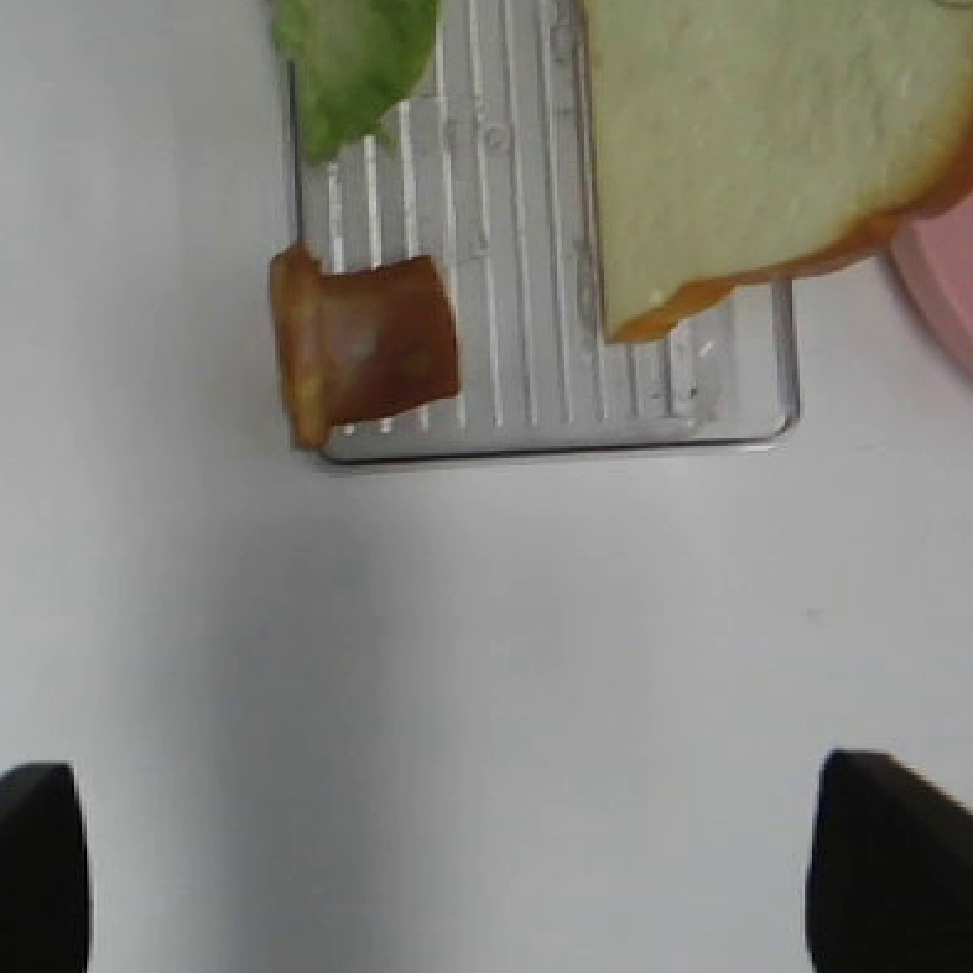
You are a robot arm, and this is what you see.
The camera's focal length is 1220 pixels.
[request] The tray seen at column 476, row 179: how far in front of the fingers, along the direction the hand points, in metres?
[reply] 0.273
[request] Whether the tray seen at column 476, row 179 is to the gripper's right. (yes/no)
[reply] yes
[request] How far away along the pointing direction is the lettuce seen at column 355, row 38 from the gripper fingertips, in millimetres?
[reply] 267
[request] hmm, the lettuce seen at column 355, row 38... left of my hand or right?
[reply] left
